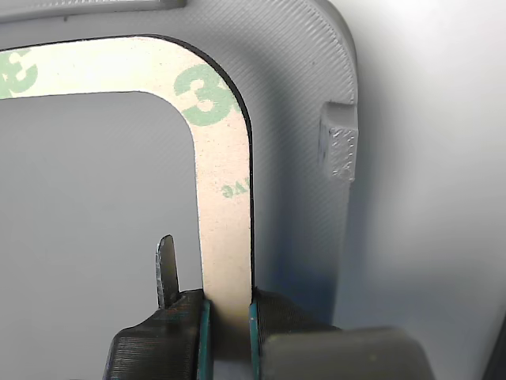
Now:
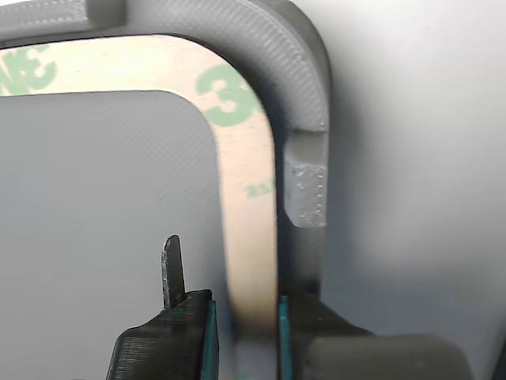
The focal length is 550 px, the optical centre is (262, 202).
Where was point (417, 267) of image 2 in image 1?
[427, 239]
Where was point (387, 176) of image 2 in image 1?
[402, 153]
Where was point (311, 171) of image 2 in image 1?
[344, 132]
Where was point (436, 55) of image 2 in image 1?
[446, 45]
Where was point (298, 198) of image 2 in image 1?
[332, 155]
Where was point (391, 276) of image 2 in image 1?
[404, 246]
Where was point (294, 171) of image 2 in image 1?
[330, 132]
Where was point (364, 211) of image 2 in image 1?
[380, 185]
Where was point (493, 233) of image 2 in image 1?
[497, 208]
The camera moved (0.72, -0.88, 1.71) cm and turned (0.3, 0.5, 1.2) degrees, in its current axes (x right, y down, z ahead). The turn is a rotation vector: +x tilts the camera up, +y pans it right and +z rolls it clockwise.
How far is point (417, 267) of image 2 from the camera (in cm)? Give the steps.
Same point in image 1: (427, 239)
Lens distortion: too large to triangulate
Depth by eye ≈ 17.8 cm
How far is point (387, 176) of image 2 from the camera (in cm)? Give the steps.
Same point in image 1: (402, 153)
Lens distortion: too large to triangulate
Depth by eye ≈ 16.6 cm
